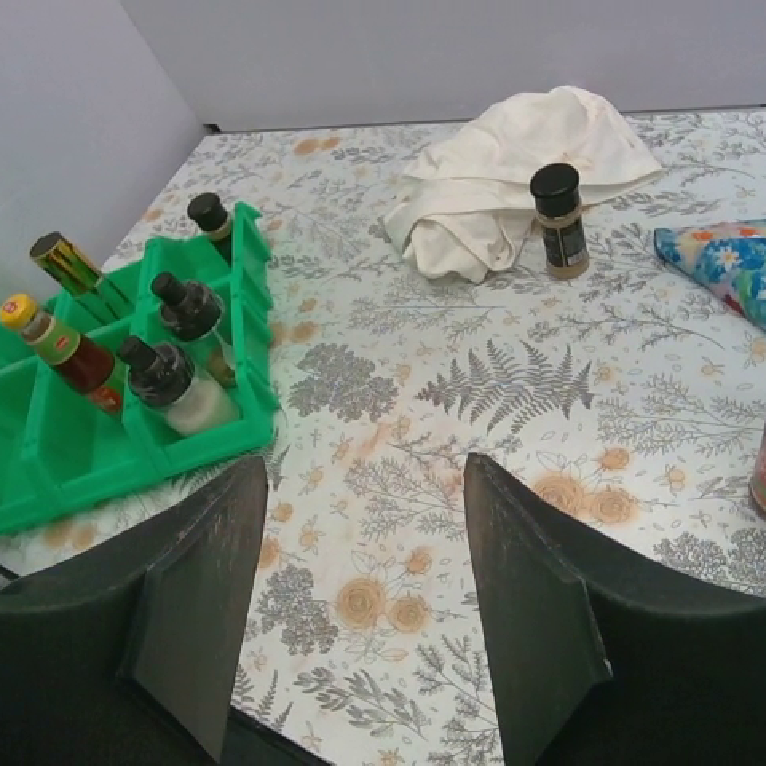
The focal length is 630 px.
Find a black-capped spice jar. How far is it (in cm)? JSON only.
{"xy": [554, 182], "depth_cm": 52.4}
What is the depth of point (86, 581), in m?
0.074
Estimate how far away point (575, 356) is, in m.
0.546
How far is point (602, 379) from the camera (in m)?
0.524
